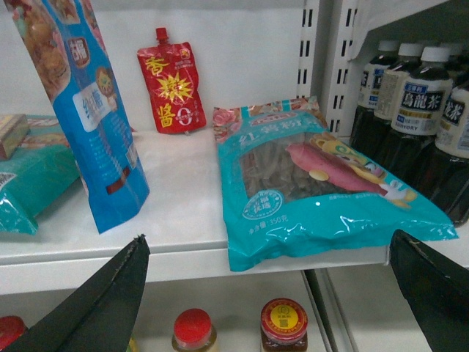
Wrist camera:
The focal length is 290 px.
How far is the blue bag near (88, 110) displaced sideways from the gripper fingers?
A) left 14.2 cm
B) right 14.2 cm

A) left 14.2 cm

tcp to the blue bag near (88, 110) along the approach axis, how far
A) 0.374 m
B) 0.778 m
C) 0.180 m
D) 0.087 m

C) 0.180 m

